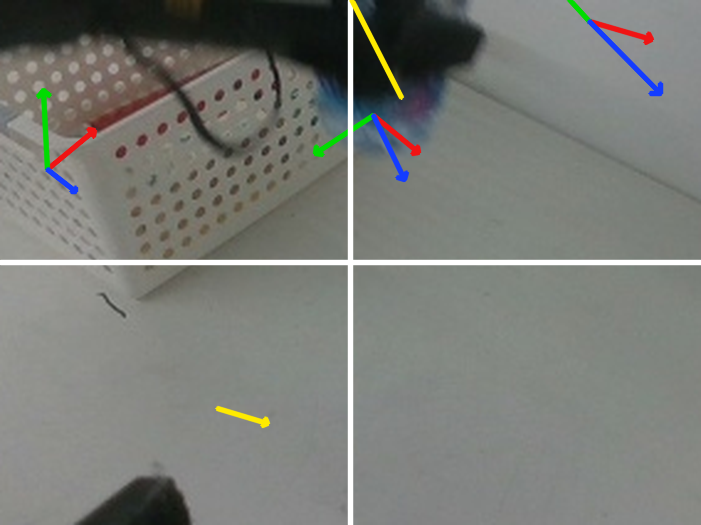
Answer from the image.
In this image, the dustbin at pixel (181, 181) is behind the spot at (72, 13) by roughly three hundred fifteen millimetres.
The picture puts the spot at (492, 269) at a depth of seven hundred eighty-two millimetres.
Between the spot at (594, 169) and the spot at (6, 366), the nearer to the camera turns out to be the spot at (6, 366).
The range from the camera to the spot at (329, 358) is seven hundred twenty-seven millimetres.
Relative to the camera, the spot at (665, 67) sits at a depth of seven hundred seventy millimetres.
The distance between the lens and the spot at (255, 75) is seven hundred forty millimetres.
